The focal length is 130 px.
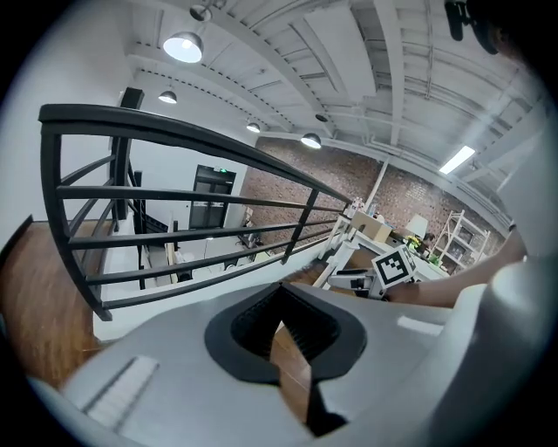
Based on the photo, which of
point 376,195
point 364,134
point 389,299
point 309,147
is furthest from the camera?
point 309,147

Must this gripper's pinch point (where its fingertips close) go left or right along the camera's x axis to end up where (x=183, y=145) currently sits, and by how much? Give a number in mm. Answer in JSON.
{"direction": "left", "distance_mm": 313}

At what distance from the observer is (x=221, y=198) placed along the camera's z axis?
52.8 centimetres

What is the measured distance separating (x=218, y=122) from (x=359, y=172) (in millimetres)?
5544

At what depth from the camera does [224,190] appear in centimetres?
646.4

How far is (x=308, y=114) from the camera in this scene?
3.53m

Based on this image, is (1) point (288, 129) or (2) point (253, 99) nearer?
(2) point (253, 99)

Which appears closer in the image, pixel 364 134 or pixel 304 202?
pixel 364 134

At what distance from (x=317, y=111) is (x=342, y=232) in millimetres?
3025

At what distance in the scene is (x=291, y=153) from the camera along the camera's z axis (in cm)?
491.7

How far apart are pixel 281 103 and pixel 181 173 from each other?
4470 mm

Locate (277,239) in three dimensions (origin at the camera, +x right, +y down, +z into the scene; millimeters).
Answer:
(-113, 797, 5329)

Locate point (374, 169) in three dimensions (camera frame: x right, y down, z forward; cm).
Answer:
(268.2, -143.8, 317.6)

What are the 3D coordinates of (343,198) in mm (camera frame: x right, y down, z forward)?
(844, -290, 1673)

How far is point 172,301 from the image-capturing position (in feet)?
1.86

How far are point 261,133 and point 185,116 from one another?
3.48 m

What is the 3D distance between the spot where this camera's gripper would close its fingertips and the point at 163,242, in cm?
55.8

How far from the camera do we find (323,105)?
8.738 ft

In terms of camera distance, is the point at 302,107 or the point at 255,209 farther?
the point at 255,209

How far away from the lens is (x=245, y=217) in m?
6.65

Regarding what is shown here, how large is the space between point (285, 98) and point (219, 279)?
4464 mm

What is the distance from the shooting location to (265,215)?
583.7cm

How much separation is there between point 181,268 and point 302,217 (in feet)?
3.21

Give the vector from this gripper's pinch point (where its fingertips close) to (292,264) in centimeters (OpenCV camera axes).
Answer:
(12.7, 44.2, 132.9)

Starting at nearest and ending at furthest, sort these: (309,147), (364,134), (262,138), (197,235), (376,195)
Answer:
(197,235) < (364,134) < (376,195) < (309,147) < (262,138)

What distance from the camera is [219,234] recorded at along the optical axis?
1.984ft

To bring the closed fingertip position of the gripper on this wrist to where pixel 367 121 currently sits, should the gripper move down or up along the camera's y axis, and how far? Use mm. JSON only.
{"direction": "up", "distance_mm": 2428}
